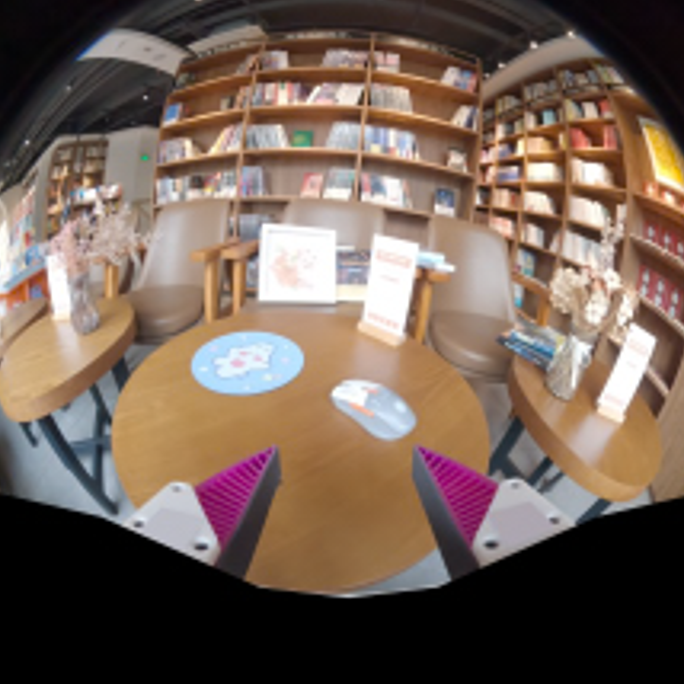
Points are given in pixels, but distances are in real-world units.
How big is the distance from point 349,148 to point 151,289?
1552 mm

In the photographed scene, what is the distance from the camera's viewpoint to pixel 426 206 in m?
2.009

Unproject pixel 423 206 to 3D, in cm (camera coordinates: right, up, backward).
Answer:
(65.4, 110.3, -201.3)

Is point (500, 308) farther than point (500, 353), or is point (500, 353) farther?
point (500, 308)

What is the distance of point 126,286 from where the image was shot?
1.143 meters

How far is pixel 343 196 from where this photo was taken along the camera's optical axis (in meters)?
1.787

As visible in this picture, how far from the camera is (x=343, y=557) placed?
0.203 meters

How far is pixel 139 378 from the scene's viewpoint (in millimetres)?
379

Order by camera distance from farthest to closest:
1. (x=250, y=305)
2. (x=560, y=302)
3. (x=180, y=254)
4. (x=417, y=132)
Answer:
(x=417, y=132)
(x=180, y=254)
(x=250, y=305)
(x=560, y=302)

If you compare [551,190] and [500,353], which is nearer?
[500,353]

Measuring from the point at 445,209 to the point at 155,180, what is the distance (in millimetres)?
2428

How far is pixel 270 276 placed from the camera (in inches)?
37.68

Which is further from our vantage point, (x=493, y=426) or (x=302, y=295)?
(x=493, y=426)

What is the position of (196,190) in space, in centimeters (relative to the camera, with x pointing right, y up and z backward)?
(-119.1, 123.5, -179.8)

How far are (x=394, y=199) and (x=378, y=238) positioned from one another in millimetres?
1519

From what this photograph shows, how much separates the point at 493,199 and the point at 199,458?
4027 mm

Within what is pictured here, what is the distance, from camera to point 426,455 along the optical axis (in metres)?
0.135

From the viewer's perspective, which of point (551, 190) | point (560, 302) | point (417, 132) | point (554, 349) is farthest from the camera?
point (551, 190)

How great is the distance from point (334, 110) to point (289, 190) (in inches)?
30.32

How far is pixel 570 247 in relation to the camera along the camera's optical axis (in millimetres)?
1663

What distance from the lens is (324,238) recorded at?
39.89 inches

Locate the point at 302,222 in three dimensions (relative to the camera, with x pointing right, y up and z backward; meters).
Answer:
(-0.173, 0.514, -1.119)

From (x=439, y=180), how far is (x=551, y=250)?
1.237 metres
